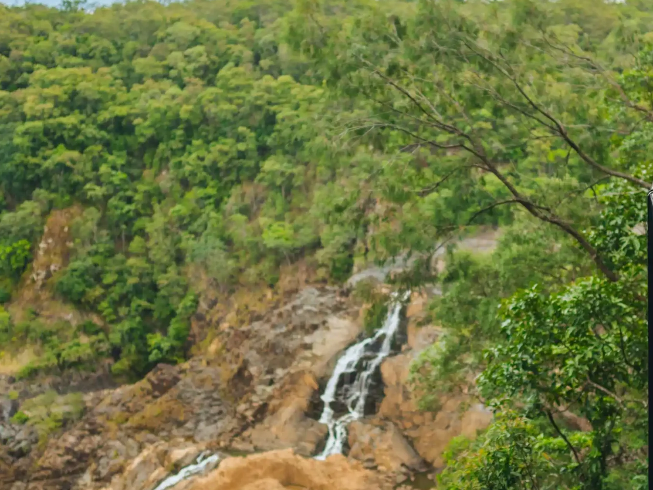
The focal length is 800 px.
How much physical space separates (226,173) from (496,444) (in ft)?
79.1

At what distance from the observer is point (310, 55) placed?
11769mm

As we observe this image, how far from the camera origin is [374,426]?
1902cm

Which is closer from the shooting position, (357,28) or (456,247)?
(357,28)

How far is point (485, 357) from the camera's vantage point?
8209 millimetres

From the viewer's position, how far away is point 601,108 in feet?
39.7

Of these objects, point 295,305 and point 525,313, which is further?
point 295,305

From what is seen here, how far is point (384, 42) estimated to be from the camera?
11976 millimetres

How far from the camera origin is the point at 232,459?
17015 mm

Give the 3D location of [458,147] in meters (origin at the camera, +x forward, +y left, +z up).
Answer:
(11.39, -1.92, 1.41)

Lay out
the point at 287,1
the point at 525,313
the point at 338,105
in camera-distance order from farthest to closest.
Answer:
1. the point at 287,1
2. the point at 338,105
3. the point at 525,313

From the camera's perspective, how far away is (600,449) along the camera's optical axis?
288 inches

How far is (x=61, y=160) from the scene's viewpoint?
30.7 m

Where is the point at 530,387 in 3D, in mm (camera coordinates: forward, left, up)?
(7176, -1885, -1322)

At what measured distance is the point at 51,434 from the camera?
2316 centimetres

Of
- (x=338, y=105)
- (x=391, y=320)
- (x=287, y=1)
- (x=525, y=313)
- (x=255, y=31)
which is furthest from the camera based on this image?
(x=287, y=1)

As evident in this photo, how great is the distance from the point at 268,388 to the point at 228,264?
6.56 meters

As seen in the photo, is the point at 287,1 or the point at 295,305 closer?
the point at 295,305

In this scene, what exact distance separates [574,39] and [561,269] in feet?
13.7

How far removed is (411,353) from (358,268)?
15.0 feet

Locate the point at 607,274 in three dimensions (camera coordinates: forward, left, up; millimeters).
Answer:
(8625, -3142, -328)

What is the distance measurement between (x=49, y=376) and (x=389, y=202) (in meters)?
17.4

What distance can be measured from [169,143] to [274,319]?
10.5 meters
